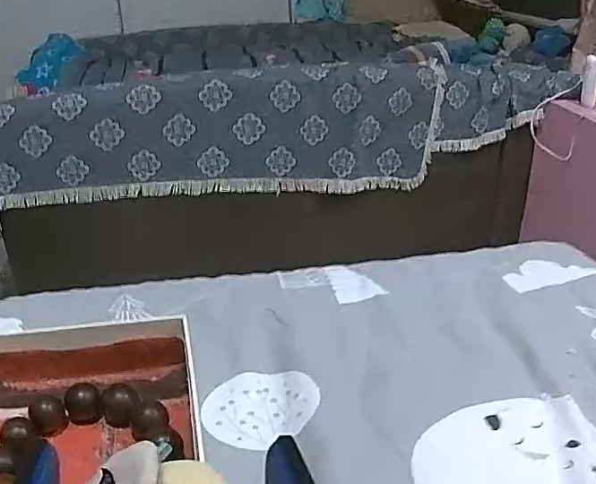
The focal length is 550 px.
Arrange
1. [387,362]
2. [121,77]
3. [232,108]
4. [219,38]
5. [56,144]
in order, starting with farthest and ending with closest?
1. [219,38]
2. [121,77]
3. [232,108]
4. [56,144]
5. [387,362]

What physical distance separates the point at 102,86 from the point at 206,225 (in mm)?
455

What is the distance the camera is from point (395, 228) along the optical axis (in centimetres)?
164.8

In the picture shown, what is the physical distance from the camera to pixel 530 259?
0.408 metres

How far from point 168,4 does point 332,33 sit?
3.170 ft

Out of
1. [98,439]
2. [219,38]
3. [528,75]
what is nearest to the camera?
[98,439]

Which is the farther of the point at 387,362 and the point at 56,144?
the point at 56,144

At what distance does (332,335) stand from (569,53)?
253.4 cm

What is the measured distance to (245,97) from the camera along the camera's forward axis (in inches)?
53.52

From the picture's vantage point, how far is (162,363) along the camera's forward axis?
287mm

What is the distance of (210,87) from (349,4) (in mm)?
2308

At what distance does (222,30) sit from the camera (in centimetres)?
295.8

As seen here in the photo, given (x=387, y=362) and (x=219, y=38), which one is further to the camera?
(x=219, y=38)

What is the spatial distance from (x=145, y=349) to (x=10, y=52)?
10.518 ft

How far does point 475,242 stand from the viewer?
1.782 metres

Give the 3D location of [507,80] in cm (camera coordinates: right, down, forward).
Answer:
(65.9, -49.6, 156.3)

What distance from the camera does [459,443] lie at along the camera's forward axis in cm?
24.3

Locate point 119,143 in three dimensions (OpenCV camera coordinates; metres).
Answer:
(-0.429, -0.250, 1.304)

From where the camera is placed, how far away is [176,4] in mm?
3025

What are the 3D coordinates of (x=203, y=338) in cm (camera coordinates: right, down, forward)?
(-5.4, 5.6, 31.5)

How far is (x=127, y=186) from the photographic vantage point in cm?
135.0

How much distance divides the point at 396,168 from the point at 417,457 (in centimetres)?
137.2

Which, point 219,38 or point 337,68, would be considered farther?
point 219,38
